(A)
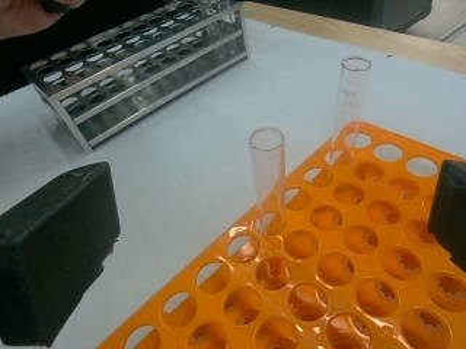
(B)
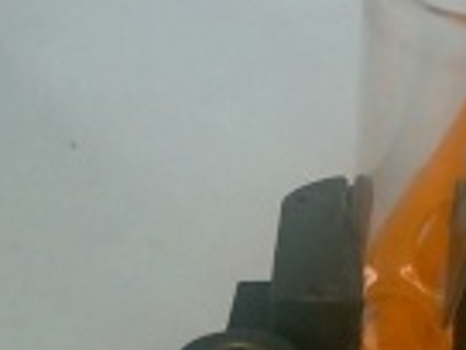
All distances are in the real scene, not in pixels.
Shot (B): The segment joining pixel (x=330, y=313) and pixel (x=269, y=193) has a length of 122 mm.
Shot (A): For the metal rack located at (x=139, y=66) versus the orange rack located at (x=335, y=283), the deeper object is the metal rack.
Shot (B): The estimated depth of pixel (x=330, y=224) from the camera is 91 mm.
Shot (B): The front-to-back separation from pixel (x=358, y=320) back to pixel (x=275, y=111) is 138 mm.
